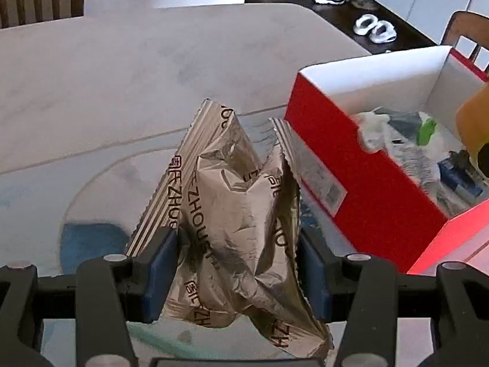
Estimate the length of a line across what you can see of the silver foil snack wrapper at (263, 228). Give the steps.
True span ~ 6.0 cm
Edges: (212, 327), (292, 174)
Apparent span = sqrt((292 - 212)**2 + (327 - 174)**2) = 173 px
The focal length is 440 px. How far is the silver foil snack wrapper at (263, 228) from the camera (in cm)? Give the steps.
Distance from the camera = focal length * true span / apparent span = 440 * 6.0 / 173 = 15.3 cm
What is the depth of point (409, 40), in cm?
245.7
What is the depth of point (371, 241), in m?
0.384
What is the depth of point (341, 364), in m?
0.060
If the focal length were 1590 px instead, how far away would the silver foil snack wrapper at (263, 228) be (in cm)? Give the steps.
Distance from the camera = focal length * true span / apparent span = 1590 * 6.0 / 173 = 55.1 cm
